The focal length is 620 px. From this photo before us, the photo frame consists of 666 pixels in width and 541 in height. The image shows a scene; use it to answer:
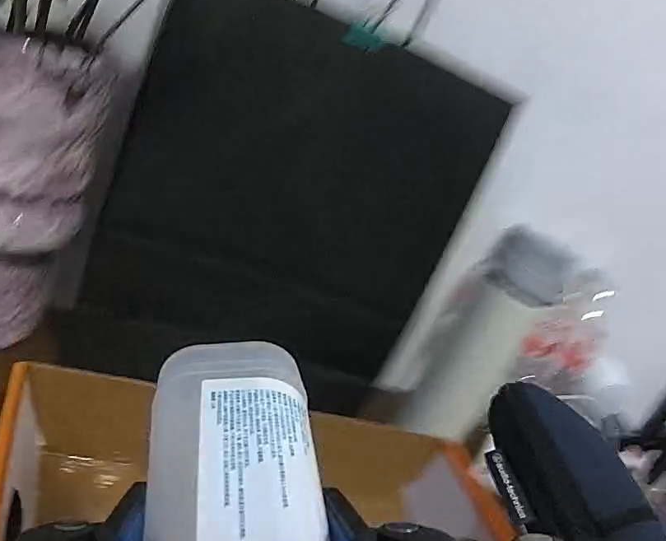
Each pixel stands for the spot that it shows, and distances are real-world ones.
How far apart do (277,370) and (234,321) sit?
0.314m

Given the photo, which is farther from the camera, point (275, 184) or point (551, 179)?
point (551, 179)

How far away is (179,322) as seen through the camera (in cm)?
45.0

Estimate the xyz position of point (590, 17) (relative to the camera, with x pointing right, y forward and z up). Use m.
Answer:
(0.262, 0.541, 0.255)

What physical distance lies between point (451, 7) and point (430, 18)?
0.023 m

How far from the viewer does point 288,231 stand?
0.445m

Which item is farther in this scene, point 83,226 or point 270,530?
point 83,226

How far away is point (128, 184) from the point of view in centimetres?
39.5

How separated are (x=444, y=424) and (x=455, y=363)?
58mm

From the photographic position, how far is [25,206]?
1.213 feet

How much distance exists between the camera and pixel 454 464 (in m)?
0.446

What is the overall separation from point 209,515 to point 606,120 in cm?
61.7

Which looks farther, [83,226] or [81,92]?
[83,226]

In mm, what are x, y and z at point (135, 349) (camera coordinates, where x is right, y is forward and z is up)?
(-148, 444, -58)

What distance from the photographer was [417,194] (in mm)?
452

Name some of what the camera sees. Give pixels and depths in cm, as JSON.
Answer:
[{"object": "white label", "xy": [238, 506], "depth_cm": 11.4}, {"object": "black paper bag", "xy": [287, 184], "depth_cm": 43.1}, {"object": "open cardboard box", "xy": [73, 456], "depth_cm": 36.1}]

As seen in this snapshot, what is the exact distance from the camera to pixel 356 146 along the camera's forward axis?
0.432 m

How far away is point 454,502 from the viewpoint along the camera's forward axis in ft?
1.415
